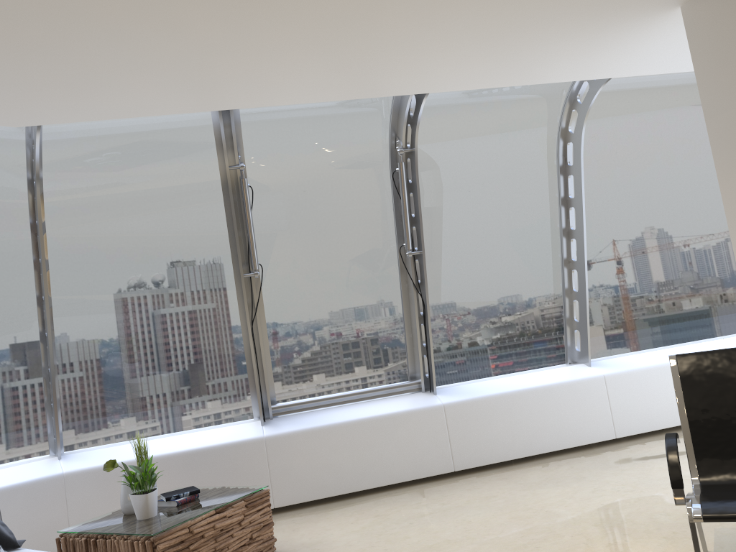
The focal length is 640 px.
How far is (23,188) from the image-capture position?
195 inches

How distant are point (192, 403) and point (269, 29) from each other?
3480mm

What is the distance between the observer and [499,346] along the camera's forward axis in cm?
612

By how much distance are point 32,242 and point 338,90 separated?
9.14 feet

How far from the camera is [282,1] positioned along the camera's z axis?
9.85 feet

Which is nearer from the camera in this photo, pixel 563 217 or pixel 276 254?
pixel 276 254

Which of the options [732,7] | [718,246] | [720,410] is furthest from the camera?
[718,246]

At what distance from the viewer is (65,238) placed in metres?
5.14

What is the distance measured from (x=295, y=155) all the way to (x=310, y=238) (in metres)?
0.72

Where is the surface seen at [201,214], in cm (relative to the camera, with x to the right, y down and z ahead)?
(-139, -51, 534)

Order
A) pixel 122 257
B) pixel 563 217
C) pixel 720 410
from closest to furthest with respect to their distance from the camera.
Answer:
1. pixel 720 410
2. pixel 122 257
3. pixel 563 217

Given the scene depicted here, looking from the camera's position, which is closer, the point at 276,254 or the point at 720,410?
the point at 720,410

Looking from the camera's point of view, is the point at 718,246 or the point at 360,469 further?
the point at 718,246

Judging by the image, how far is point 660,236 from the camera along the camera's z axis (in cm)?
631

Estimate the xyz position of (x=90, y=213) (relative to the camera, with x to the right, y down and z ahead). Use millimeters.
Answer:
(-2240, -508, 5152)

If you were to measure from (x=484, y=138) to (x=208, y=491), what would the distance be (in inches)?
146

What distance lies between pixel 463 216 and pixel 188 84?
9.55ft

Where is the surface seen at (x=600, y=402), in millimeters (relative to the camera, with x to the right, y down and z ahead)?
(2100, 1139, 5758)

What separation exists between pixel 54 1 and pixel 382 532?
3557mm

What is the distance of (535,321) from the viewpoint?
6162mm

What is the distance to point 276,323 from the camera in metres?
5.62

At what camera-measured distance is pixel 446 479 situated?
17.9 ft

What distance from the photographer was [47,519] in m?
4.77
